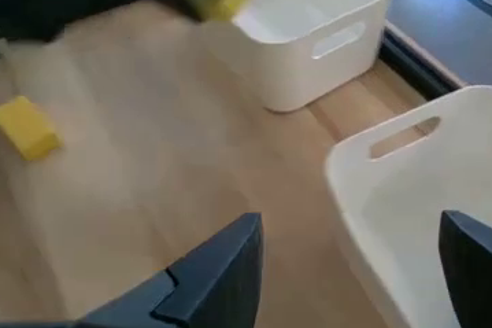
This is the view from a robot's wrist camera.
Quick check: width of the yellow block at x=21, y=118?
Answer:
3.1 centimeters
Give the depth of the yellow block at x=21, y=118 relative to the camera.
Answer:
36.9 centimeters
